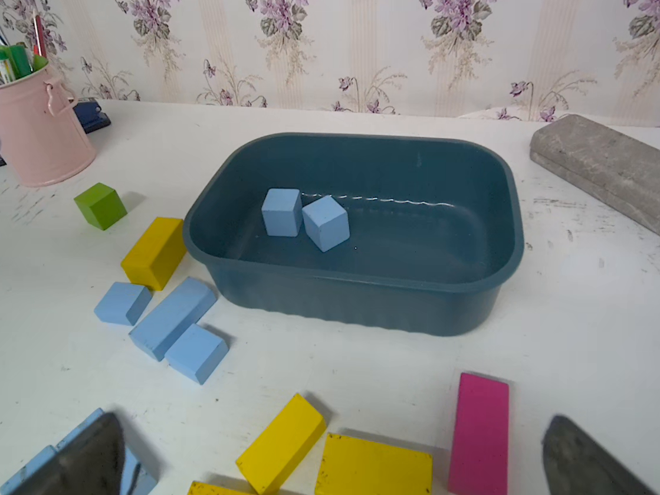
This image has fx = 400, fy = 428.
Suppose a hand presses on the camera-view right side of the pink block at (480, 448) and shoves it sideways; will the pink block at (480, 448) go toward the gripper or away from the gripper?
a. away from the gripper
b. toward the gripper
b
Would it be wrong to say the gripper is to the left of the pink block at (480, 448) in the wrist camera image?
a. yes
b. no
b
Would the small blue cube at (327, 218) have a smaller row number than the pink block at (480, 448) in an image array where row 0 is the top?
a. yes
b. no
a
Would a stick that only spans the distance from the camera to the pink block at (480, 448) be long enough to touch the small blue cube at (327, 218) from the camera?
a. yes
b. no
b
If the screen darkens row by row starting at the bottom, which of the small blue cube at (327, 218) or the pink block at (480, 448) goes dark first?
a. the pink block
b. the small blue cube
a
